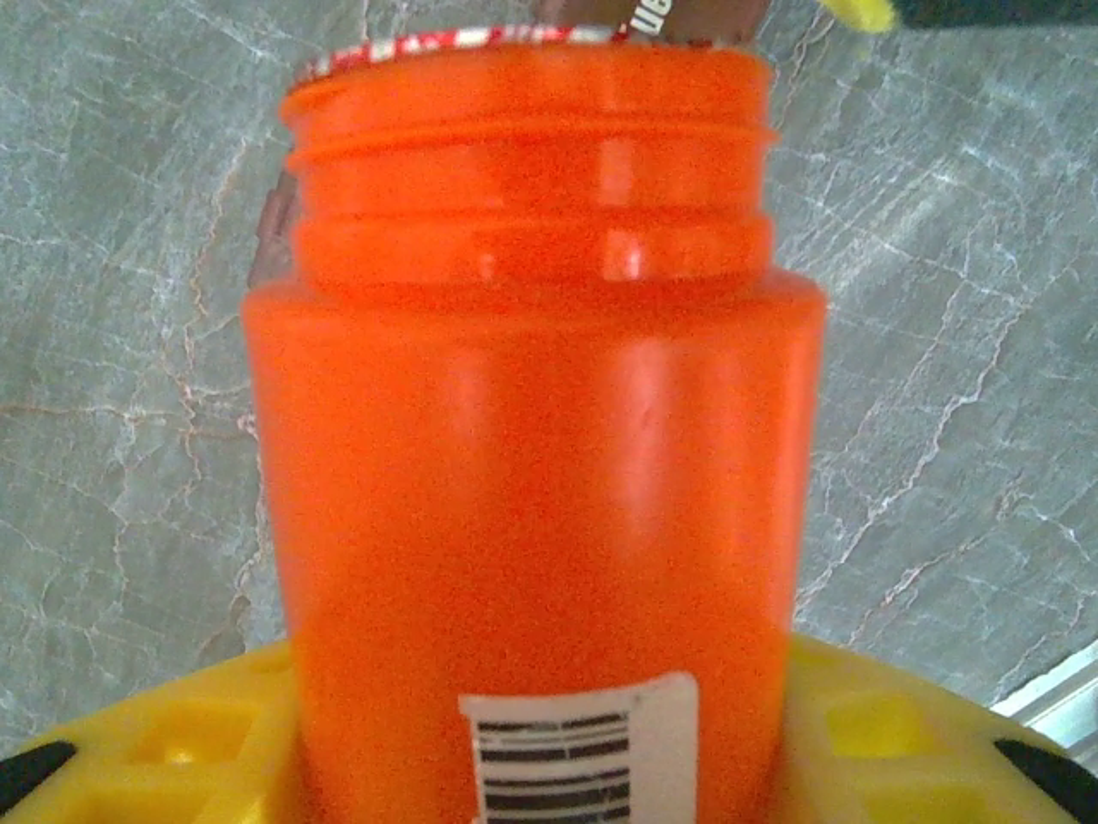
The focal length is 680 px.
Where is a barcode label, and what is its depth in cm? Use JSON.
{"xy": [608, 754], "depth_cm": 5.6}
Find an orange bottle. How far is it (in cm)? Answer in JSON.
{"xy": [536, 352], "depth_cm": 4.6}
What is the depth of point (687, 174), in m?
0.051
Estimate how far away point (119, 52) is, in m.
0.140
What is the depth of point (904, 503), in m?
0.194
